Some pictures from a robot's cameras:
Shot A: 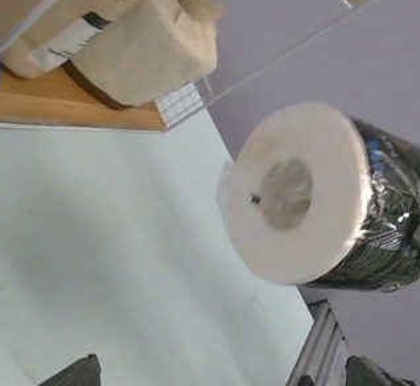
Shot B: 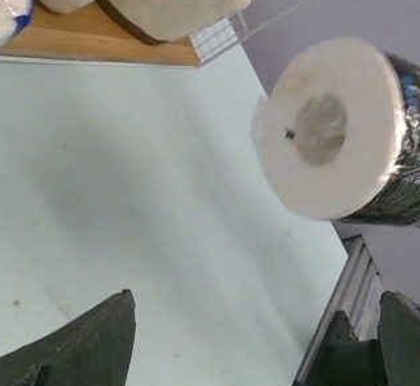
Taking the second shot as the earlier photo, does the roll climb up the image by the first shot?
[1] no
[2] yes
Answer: [1] no
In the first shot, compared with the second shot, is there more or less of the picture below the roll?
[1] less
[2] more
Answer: [1] less
